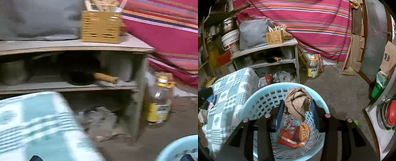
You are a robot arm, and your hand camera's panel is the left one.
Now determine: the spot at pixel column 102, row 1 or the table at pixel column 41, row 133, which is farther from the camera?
The spot at pixel column 102, row 1 is further away.

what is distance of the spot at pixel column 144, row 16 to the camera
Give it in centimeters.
101.1 centimeters or so.

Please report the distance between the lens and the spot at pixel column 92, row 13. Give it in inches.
Estimated at 26.9 inches.

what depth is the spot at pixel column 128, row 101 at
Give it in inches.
Close to 37.0 inches.

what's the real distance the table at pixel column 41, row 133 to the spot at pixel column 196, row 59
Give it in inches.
Around 49.1 inches.

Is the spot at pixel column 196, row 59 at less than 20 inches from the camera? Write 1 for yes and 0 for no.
0

